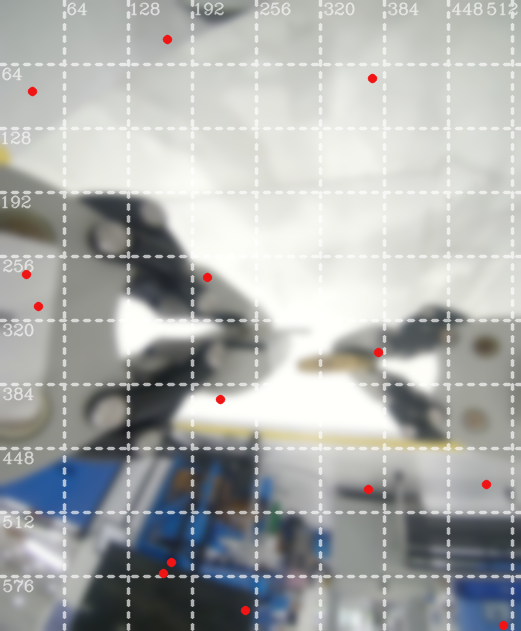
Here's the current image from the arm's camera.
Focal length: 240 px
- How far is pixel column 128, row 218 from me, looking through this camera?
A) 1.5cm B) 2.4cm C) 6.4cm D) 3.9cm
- C) 6.4cm
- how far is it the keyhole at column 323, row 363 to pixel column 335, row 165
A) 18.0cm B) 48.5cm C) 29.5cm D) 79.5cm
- A) 18.0cm
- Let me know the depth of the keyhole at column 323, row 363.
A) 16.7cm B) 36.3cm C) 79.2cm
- A) 16.7cm
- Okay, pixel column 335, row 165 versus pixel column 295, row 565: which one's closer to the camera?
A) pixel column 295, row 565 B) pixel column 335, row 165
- B) pixel column 335, row 165
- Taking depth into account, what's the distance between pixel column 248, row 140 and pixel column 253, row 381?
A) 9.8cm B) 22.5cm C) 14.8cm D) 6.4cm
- B) 22.5cm
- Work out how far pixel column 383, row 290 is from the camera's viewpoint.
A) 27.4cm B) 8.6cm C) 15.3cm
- A) 27.4cm
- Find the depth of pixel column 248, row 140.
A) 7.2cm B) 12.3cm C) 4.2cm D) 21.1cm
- D) 21.1cm
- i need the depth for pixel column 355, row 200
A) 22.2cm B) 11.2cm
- A) 22.2cm
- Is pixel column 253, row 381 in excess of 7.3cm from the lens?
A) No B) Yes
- B) Yes
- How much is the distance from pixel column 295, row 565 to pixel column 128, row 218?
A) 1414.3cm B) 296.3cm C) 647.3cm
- C) 647.3cm
